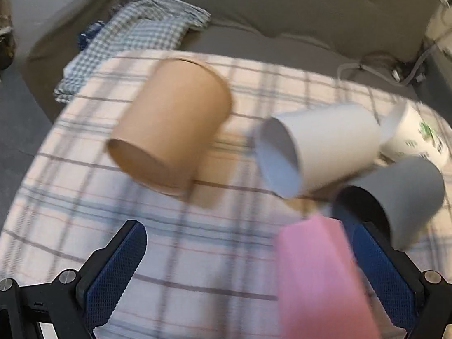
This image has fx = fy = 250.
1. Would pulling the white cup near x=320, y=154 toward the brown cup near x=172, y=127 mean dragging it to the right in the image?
no
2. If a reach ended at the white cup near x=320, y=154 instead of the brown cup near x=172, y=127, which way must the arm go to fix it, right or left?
left
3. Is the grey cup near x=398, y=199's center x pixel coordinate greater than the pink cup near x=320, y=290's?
yes
